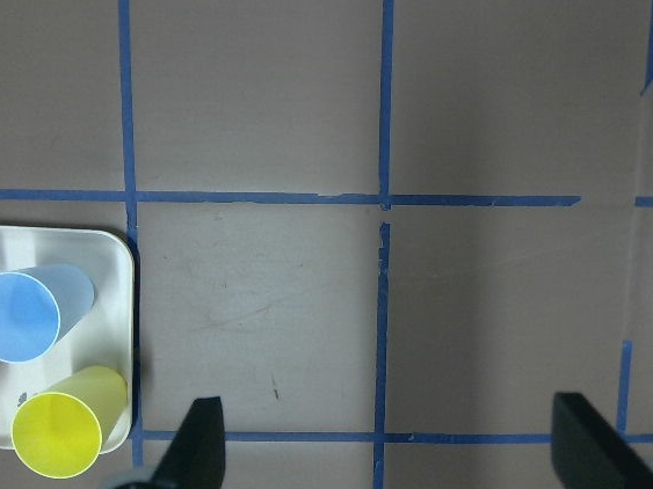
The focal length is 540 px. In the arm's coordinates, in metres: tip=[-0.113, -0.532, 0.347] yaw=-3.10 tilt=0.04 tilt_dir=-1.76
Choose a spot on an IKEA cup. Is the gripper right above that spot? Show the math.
IKEA cup: at (23, 309)
Going straight down, the gripper lands at: (355, 246)
Offset right in the image ≈ -0.300 m
Offset up in the image ≈ -0.047 m
Image right, in the arm's axes = (cos(yaw), sin(yaw)) = (cos(-3.10), sin(-3.10)) = (-0.999, -0.042)
Image up, in the arm's axes = (-sin(yaw), cos(yaw)) = (0.042, -0.999)
Move = offset right × image right + offset up × image up = -0.300 × (-0.999, -0.042) + (-0.047) × (0.042, -0.999) = (0.298, 0.060) m
Target = tip + move = (-0.113, -0.532) + (0.298, 0.060) = (0.185, -0.472) m
Length of the move = √(0.298² + 0.060²) = 0.304 m
Lined up (within 0.02 m)? 0.304 ≥ 0.02, so no
